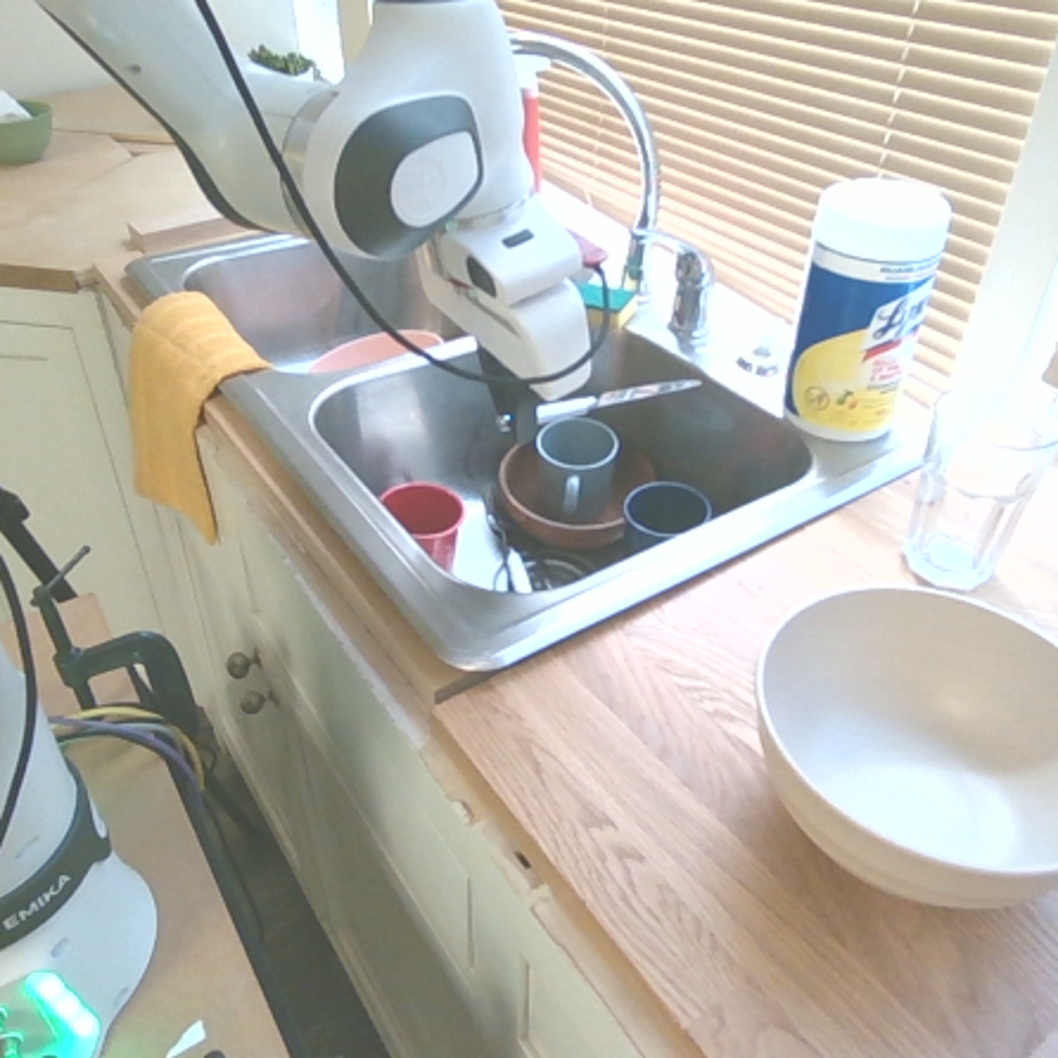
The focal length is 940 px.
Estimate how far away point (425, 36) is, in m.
0.53
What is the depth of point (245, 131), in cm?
55.6
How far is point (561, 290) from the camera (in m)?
0.62
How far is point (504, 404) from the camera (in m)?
0.77
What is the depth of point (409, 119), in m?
0.52
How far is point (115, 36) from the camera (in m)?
0.48
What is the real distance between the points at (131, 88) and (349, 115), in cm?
12.4
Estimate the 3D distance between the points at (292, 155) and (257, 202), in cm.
4.7
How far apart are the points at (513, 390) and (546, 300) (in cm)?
12.1
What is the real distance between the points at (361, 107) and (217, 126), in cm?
10.1
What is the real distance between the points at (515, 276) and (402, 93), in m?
0.13
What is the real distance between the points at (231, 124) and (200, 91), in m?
0.03
